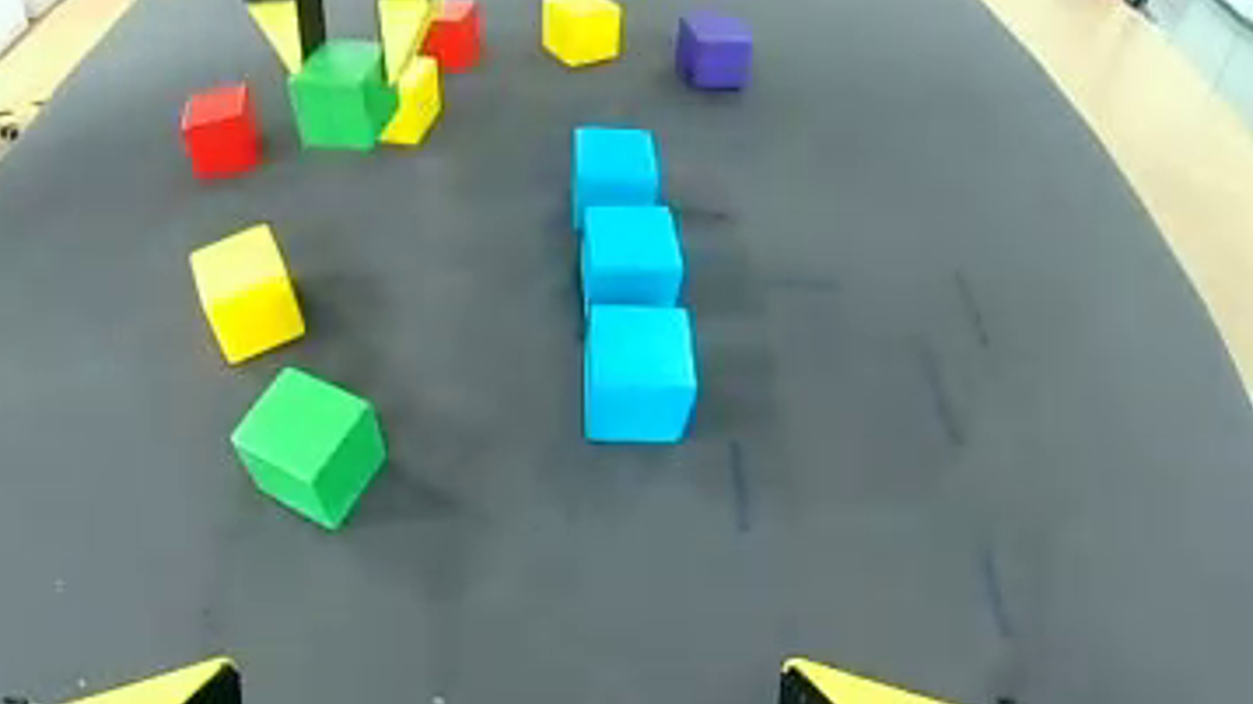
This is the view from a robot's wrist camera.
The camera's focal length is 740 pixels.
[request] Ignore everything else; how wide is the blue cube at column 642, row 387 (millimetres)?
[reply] 31 mm
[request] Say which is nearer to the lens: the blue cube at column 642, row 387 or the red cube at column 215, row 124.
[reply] The nearer one is the blue cube.
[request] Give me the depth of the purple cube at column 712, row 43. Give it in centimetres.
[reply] Close to 32 cm.
